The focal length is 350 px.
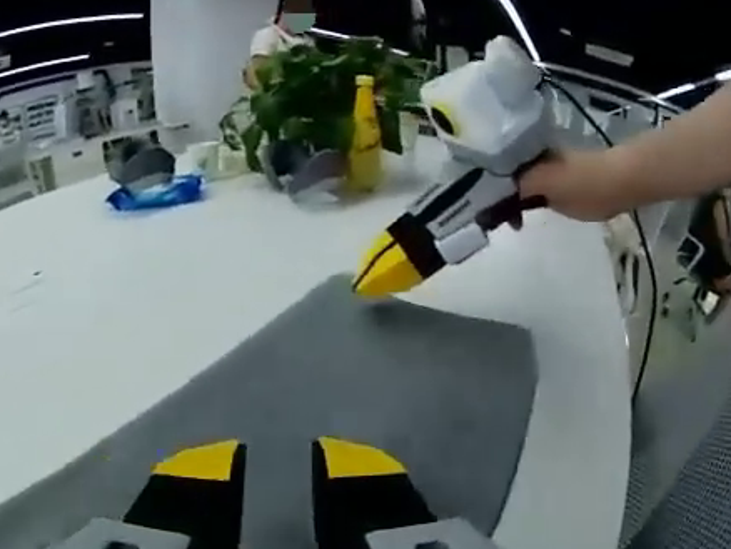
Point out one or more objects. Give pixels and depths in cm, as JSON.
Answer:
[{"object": "potted plant", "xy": [312, 92], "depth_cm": 54.5}, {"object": "yellow bottle", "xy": [364, 134], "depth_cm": 56.7}, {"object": "blue packet", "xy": [154, 192], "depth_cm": 50.5}, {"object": "grey towel", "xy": [337, 392], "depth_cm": 21.0}, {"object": "white table", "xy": [20, 342], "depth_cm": 19.2}]

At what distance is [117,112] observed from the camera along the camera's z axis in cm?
252.4

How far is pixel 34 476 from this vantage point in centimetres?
10.6

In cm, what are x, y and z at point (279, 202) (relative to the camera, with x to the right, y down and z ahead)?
(-13.5, -11.6, 54.5)

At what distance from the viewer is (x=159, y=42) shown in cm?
267.2

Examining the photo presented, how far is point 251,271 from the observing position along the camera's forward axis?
344mm

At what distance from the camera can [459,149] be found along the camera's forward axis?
22.8cm

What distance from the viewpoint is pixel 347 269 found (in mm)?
362

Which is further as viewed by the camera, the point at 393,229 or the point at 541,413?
the point at 393,229

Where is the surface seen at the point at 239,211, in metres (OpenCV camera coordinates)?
(-0.189, -0.098, 0.506)

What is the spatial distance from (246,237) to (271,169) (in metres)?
0.228

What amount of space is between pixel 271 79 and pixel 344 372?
0.598m

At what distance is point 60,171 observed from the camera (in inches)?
67.32

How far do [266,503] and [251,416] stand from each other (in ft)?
0.190

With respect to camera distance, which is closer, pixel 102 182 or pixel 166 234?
pixel 166 234

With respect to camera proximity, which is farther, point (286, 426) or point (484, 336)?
point (484, 336)

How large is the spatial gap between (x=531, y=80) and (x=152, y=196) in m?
0.562

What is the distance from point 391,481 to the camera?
0.256 ft
